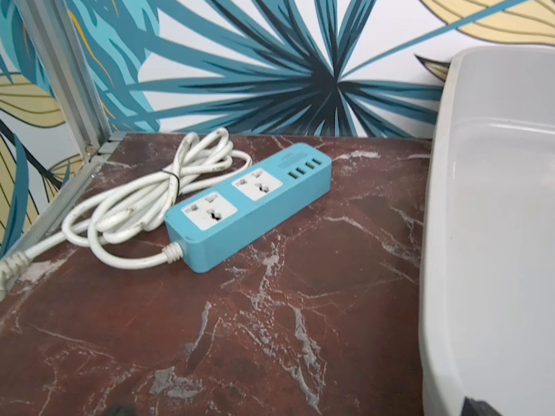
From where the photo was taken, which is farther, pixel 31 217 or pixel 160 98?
pixel 160 98

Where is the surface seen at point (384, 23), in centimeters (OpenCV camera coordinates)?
(12.1, -19.1, 38.1)

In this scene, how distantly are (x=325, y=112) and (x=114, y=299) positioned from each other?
31.8 centimetres

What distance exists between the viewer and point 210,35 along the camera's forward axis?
0.402 m

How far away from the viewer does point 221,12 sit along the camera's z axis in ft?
1.273

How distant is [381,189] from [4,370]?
0.322 meters

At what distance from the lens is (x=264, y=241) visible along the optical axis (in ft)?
0.955

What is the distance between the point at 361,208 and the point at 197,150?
16.6 cm

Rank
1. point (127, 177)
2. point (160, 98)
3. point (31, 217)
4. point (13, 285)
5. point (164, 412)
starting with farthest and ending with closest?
point (160, 98) → point (31, 217) → point (127, 177) → point (13, 285) → point (164, 412)

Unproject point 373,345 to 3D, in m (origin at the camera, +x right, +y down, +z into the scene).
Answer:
(0.064, 0.085, 0.218)

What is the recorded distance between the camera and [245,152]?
40.0 cm

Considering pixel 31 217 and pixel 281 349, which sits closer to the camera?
pixel 281 349

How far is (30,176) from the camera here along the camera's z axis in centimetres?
39.0

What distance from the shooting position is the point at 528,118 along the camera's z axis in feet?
1.303

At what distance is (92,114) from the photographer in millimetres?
444

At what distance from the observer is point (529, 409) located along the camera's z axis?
0.590ft

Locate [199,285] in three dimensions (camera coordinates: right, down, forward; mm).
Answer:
(-58, 56, 260)

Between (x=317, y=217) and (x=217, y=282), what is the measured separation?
10.7cm

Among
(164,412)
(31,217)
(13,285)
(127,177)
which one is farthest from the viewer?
(31,217)

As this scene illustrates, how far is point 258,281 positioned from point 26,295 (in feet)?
0.557

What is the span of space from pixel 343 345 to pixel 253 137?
277 mm

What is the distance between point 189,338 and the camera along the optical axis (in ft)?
0.747

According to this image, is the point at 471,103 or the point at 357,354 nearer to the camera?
the point at 357,354
